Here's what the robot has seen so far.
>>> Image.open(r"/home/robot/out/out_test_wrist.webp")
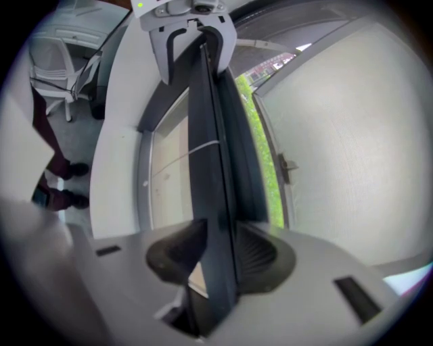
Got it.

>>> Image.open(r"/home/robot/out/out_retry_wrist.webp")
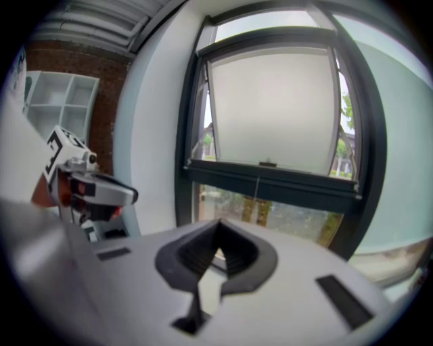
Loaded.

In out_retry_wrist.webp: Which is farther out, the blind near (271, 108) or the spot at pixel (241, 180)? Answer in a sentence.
Of the blind near (271, 108) and the spot at pixel (241, 180), the one farther from the camera is the blind near (271, 108).
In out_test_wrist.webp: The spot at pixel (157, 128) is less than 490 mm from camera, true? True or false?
false
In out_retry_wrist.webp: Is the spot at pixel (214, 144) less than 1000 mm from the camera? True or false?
true
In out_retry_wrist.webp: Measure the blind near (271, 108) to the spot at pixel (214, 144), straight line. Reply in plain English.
Straight-line distance, the blind near (271, 108) to the spot at pixel (214, 144): 473 mm.
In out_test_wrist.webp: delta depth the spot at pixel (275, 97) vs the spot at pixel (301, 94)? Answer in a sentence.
The distance from the camera to the spot at pixel (275, 97) minus the distance to the spot at pixel (301, 94) comes out to 98 mm.
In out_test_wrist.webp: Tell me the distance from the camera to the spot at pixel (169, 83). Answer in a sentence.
From where the picture was taken, the spot at pixel (169, 83) is about 358 mm away.
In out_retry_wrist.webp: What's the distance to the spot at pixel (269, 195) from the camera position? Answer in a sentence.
In camera coordinates, the spot at pixel (269, 195) has a depth of 372 mm.
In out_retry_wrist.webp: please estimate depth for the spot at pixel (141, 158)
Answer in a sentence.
The camera sees the spot at pixel (141, 158) at a depth of 406 mm.
